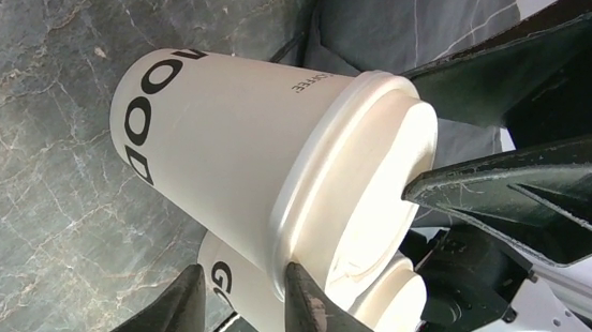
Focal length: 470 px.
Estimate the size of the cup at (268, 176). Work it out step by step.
Actual size ≈ 11.4 cm
Edge pixels: (124, 160), (401, 192)
Size in the image = √((401 − 124)² + (192 − 160)²) = 279 px
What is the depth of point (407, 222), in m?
0.18
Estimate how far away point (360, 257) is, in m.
0.16
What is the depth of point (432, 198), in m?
0.18
